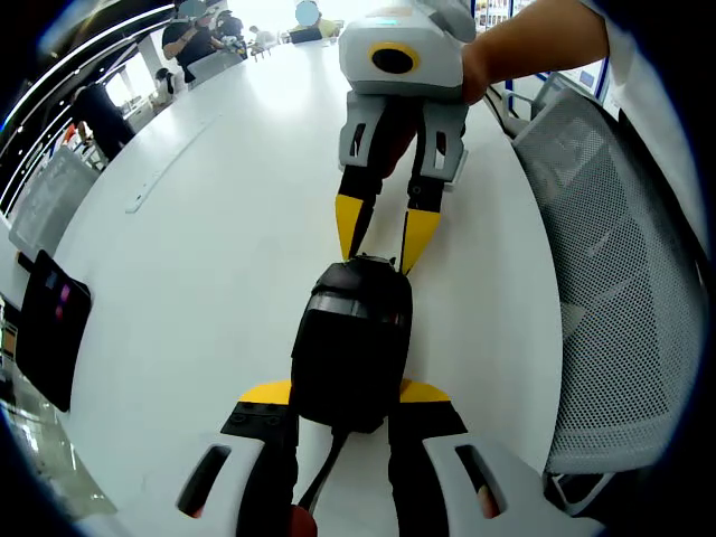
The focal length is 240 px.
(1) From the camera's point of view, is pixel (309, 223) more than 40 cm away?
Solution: Nope
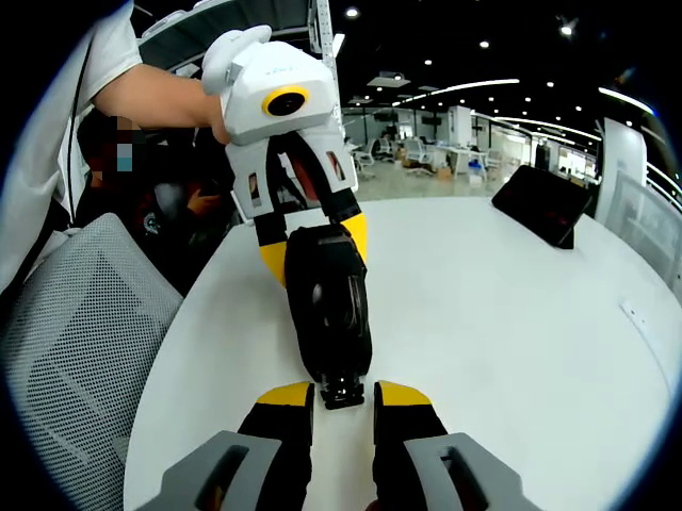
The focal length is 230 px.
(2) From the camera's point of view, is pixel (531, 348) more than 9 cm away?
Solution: Yep
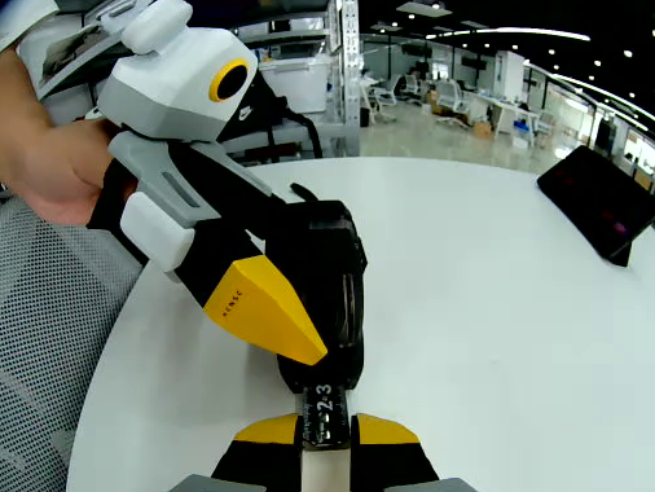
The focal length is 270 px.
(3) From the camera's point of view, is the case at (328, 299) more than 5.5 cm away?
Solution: Yep
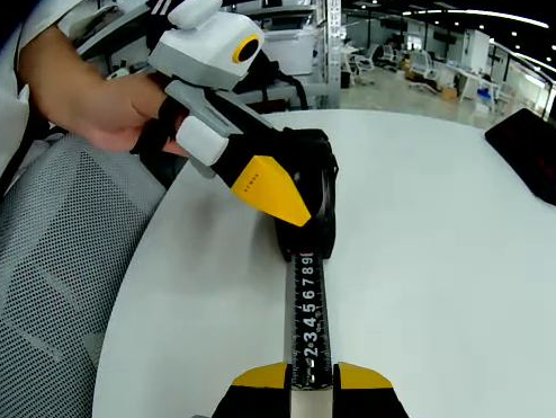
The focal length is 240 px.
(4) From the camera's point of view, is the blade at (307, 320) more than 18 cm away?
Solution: Nope
